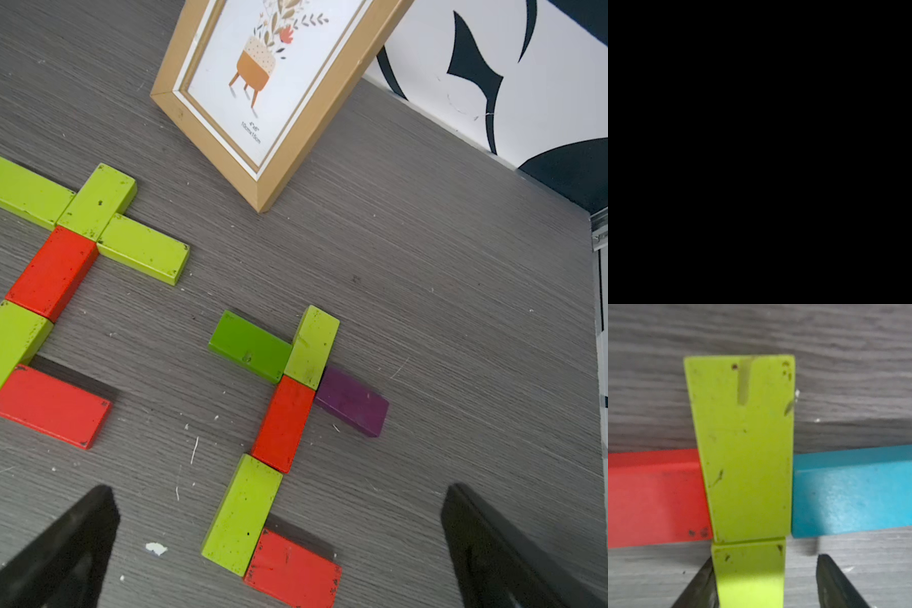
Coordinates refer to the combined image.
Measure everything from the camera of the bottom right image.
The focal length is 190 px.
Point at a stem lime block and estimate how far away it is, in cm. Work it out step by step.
Location: (750, 587)
Opposite edges: (717, 587), (783, 587)
Apparent span = 783 - 717 = 66 px
Physical span ≈ 2.9 cm
Depth = focal length × physical span / apparent span = 190 × 2.9 / 66 = 8.3 cm
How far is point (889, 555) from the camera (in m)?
0.104
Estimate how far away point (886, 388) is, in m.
0.069
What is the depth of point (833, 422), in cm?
7.3
